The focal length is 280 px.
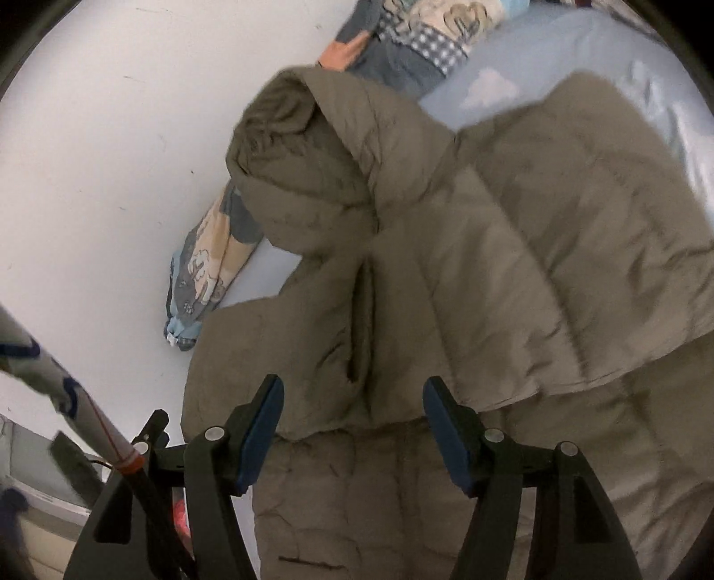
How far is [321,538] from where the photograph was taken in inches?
7.03

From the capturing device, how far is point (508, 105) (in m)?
0.219

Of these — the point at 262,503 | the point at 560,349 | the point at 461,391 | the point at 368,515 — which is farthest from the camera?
the point at 262,503

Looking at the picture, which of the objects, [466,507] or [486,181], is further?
[486,181]

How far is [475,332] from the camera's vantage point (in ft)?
0.462

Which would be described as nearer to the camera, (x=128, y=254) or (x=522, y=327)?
(x=522, y=327)

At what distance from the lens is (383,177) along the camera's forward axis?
24.8 cm

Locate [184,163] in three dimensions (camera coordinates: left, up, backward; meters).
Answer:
(0.671, 0.578, -0.831)

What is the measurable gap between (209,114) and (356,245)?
2.932 feet

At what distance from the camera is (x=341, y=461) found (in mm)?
198

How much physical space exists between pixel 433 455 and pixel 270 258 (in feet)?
1.668

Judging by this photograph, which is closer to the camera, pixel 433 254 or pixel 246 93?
pixel 433 254

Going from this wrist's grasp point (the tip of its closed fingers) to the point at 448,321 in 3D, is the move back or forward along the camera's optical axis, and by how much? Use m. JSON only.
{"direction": "forward", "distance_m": 0.026}

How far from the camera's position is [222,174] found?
0.918 m

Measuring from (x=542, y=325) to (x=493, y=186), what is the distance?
0.098 meters

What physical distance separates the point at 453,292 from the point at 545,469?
118 millimetres

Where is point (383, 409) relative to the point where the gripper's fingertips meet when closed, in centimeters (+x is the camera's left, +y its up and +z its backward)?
(-1.9, -3.0, -4.3)

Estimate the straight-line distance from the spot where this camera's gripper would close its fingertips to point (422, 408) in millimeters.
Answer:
55

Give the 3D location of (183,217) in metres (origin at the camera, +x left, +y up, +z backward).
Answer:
(0.792, 0.422, -1.060)

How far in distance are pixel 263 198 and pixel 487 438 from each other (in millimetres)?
365

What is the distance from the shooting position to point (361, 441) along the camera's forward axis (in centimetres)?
19.9

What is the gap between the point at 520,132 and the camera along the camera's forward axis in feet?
0.441

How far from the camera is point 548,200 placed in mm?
117

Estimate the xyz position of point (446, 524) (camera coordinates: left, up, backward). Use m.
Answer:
(-0.055, -0.128, -0.118)

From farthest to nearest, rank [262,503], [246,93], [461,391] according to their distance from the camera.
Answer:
[246,93], [262,503], [461,391]

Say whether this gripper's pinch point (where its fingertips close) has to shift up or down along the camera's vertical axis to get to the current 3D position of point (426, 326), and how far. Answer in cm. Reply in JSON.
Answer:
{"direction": "up", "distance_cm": 2.5}

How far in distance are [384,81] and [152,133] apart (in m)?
0.938
